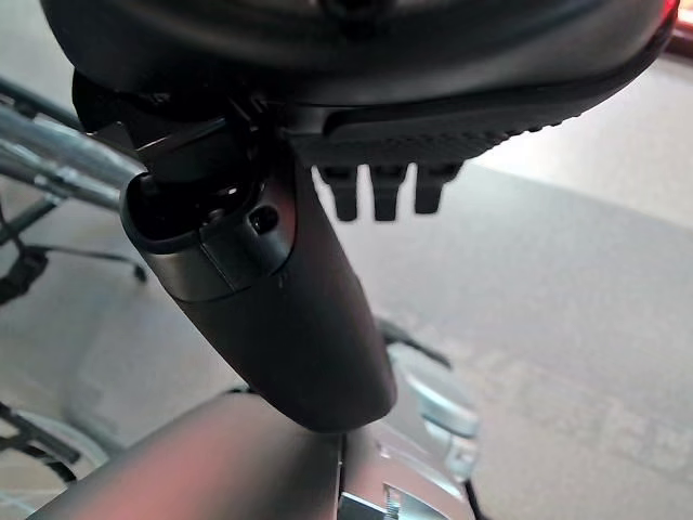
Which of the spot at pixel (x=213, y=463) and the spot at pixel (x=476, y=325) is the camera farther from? The spot at pixel (x=476, y=325).
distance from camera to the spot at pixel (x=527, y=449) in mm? 538 mm.
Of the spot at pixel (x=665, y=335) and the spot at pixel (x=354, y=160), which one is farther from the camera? The spot at pixel (x=665, y=335).
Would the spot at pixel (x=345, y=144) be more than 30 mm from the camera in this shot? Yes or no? Yes.
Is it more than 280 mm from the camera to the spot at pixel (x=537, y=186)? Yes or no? Yes.
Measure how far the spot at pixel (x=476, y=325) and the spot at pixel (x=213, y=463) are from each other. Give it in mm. 538 mm.
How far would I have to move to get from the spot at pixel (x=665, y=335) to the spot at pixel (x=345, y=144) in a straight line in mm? 708 mm.
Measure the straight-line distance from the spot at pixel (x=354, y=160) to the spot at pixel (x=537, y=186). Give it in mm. 625 mm.
